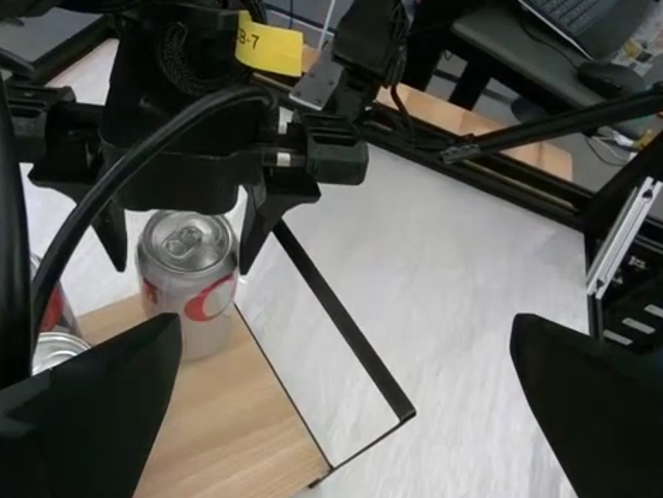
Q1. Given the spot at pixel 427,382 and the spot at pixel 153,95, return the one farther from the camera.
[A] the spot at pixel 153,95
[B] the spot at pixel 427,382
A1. [B]

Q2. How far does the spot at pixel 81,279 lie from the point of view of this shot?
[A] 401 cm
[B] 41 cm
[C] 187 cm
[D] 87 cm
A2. [B]

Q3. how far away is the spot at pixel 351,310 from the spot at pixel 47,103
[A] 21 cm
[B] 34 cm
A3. [B]

